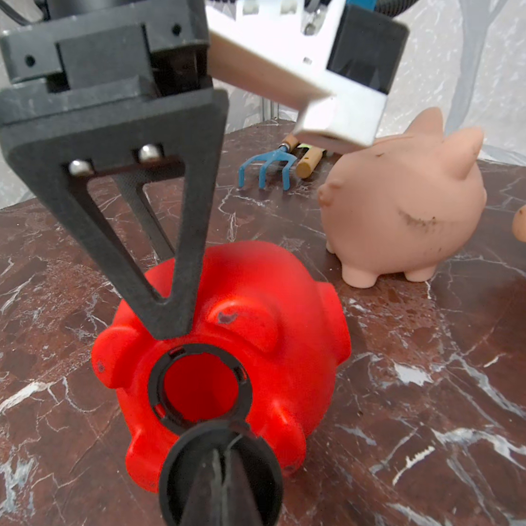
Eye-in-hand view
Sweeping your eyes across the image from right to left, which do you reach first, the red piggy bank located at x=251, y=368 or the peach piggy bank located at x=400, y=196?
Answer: The peach piggy bank.
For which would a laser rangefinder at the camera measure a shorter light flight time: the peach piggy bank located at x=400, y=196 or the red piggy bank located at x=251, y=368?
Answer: The red piggy bank.
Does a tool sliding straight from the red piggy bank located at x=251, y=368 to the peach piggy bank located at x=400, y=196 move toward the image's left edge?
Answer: No.
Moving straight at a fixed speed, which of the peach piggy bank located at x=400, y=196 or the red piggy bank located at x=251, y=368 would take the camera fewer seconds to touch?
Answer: The red piggy bank.
